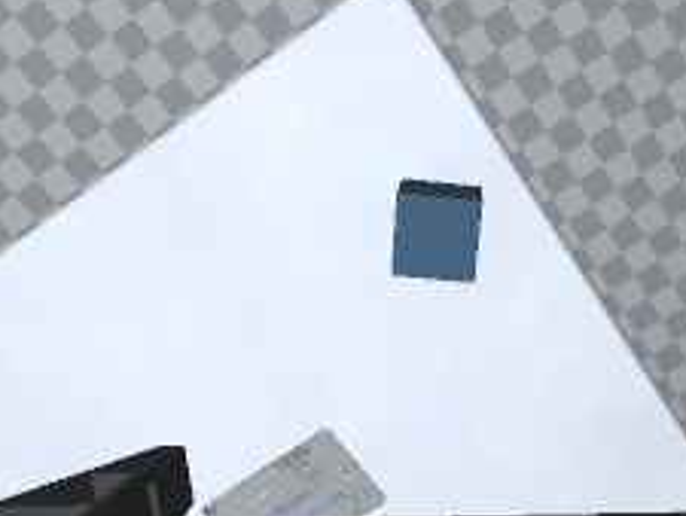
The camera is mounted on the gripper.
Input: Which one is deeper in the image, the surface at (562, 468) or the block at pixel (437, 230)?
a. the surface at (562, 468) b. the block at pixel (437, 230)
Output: a.
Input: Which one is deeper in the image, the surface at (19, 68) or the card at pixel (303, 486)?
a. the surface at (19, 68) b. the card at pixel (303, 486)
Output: a.
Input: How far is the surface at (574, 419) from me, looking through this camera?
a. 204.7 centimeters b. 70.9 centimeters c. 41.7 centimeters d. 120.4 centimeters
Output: c.
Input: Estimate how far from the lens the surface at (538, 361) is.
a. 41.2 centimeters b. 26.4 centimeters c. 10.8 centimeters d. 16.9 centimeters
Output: a.
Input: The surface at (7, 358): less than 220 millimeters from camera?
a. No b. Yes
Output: a.
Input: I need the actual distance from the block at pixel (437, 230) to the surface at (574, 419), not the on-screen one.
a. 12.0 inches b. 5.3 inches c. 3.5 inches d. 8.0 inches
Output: b.
